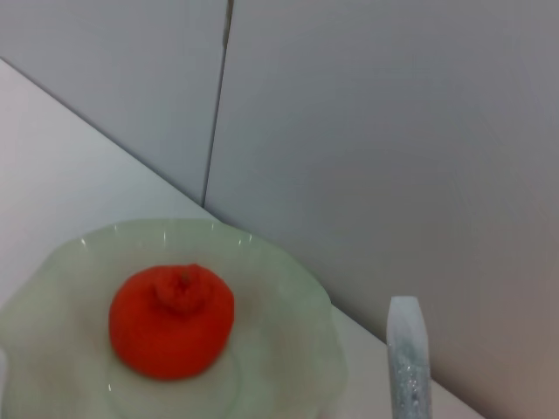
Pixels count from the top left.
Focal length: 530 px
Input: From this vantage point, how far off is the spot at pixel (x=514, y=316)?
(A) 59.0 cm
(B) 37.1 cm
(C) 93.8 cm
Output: B
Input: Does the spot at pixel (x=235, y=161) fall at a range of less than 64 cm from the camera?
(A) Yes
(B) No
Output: A
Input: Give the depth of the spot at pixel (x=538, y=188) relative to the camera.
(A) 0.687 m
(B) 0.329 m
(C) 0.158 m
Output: B
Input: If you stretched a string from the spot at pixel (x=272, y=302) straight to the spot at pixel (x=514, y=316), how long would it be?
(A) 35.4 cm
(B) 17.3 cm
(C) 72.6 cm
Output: B
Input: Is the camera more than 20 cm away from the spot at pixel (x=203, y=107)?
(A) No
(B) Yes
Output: B
